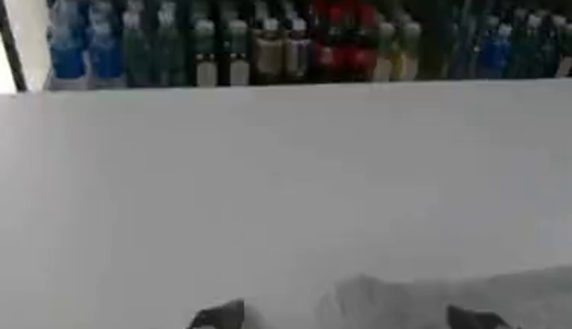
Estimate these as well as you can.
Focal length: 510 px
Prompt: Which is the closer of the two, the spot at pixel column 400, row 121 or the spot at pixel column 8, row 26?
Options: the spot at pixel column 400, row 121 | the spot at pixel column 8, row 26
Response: the spot at pixel column 400, row 121

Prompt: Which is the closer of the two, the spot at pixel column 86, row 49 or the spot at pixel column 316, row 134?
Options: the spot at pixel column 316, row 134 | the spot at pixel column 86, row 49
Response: the spot at pixel column 316, row 134

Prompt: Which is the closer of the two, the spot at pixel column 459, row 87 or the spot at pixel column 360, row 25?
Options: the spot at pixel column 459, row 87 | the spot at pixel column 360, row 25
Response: the spot at pixel column 459, row 87

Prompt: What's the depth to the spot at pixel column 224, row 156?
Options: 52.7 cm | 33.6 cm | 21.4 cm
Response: 33.6 cm

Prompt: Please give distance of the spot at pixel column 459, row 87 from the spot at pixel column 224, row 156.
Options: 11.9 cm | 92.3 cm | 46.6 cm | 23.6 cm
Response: 23.6 cm

